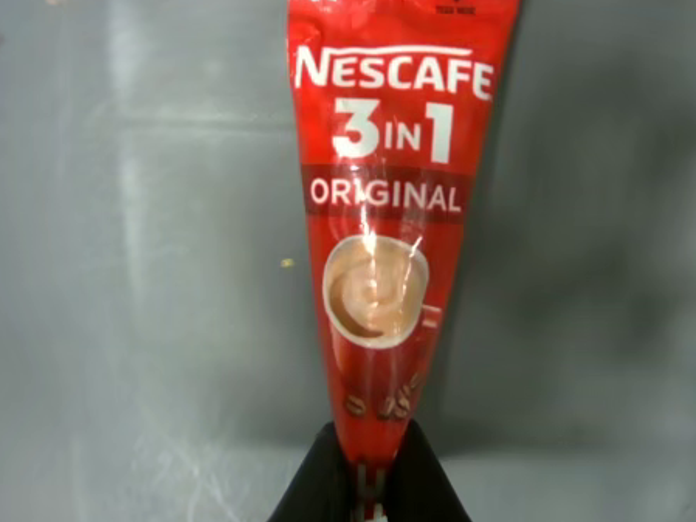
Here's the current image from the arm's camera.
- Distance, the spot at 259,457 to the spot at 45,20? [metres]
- Roughly 0.08 m in a straight line.
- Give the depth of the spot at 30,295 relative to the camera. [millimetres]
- Maybe 93 mm.
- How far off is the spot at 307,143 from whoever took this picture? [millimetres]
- Around 75 mm.
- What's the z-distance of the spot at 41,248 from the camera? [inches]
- 4 in from the camera.
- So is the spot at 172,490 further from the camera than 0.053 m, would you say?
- yes
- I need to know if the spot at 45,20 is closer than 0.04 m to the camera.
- no
